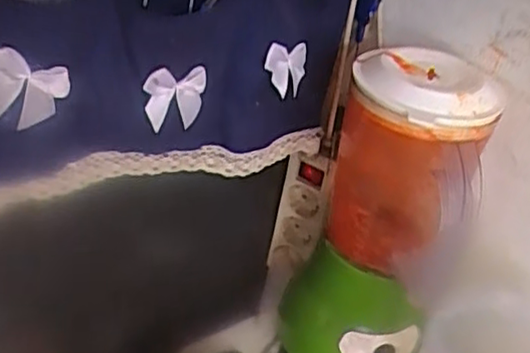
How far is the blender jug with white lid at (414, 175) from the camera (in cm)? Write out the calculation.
Opposite edges: (429, 48), (388, 275)
Real size ≈ 20.0 cm
Size in the image = sqrt((429 - 388)^2 + (275 - 48)^2) = 231 px
Focal length ≈ 660 px
Depth = focal length * real size / size in the image = 660 * 20.0 / 231 = 57.1 cm
